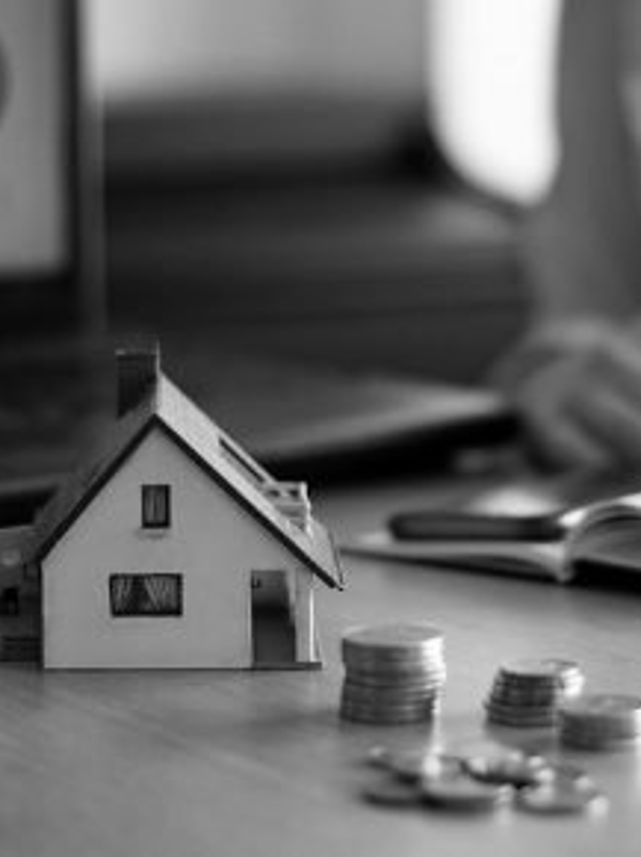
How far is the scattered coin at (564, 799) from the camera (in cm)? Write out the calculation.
Endpoints: (516, 803), (601, 793)
Physical span ≈ 2.0 cm
Apparent span = √((601 - 516)² + (803 - 793)²) = 86 px
Focal length ≈ 3340 px
Depth = focal length × physical span / apparent span = 3340 × 2.0 / 86 = 77.7 cm
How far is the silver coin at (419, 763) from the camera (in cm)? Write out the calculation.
Endpoints: (366, 761), (461, 766)
Physical span ≈ 2.3 cm
Apparent span = √((461 - 366)² + (766 - 761)²) = 95 px
Depth = focal length × physical span / apparent span = 3340 × 2.3 / 95 = 80.9 cm
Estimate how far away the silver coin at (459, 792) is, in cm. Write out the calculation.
Endpoints: (419, 792), (510, 797)
Physical span ≈ 2.1 cm
Apparent span = √((510 - 419)² + (797 - 792)²) = 91 px
Depth = focal length × physical span / apparent span = 3340 × 2.1 / 91 = 77.1 cm
